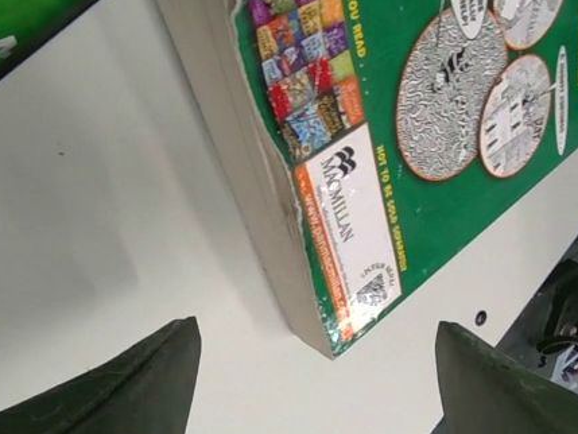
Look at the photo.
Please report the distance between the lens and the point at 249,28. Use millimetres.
130 millimetres
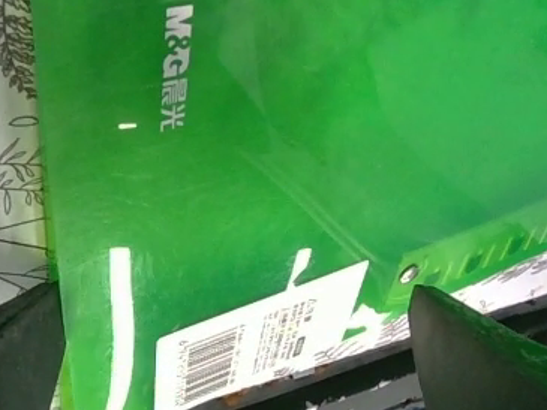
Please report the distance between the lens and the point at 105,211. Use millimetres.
135 millimetres
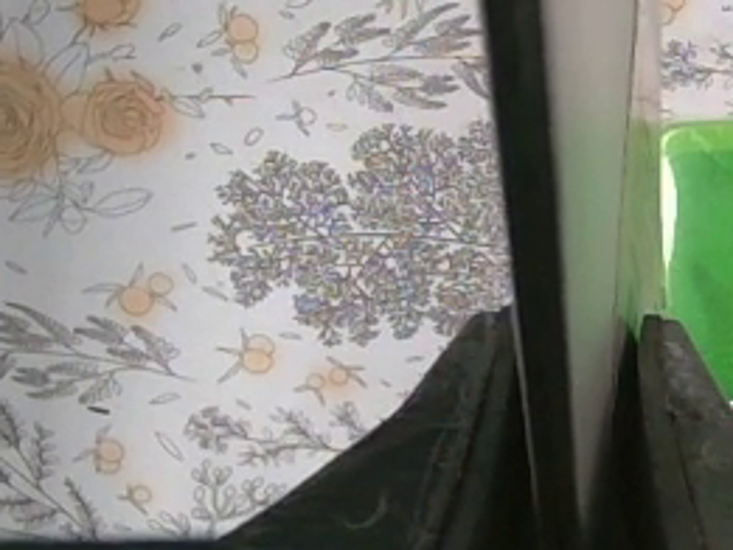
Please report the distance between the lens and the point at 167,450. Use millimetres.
476 millimetres
